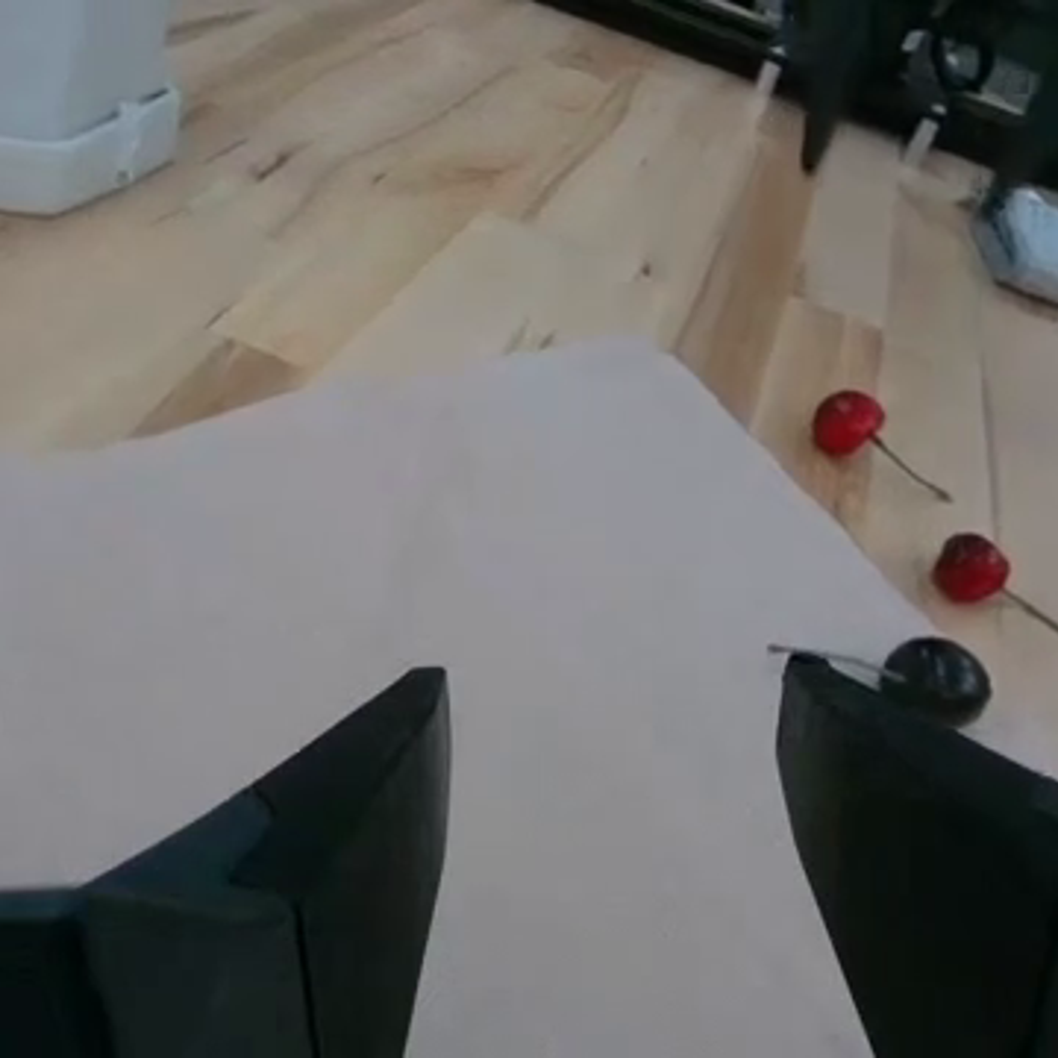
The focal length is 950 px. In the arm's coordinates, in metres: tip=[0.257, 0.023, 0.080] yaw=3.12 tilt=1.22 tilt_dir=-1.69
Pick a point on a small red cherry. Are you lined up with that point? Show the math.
Small red cherry: pixel (971, 568)
Going straight down, the gripper lands at: (444, 1023)
Error right in the image: about 0.146 m
Error up in the image: about 0.138 m
Image right, in the arm's axes = (cos(yaw), sin(yaw)) = (cos(3.12), sin(3.12)) = (-1.000, 0.022)
Image up, in the arm's axes = (-sin(yaw), cos(yaw)) = (-0.022, -1.000)
Move = error right * image right + error up * image up = 0.146 * (-1.000, 0.022) + 0.138 * (-0.022, -1.000) = (-0.149, -0.135) m
Target = tip + move = (0.257, 0.023) + (-0.149, -0.135) = (0.108, -0.112) m
Distance to move = sqrt((-0.149)^2 + (-0.135)^2) = 0.201 m
Lined up (within 0.02 m)? 0.201 >= 0.02, so no
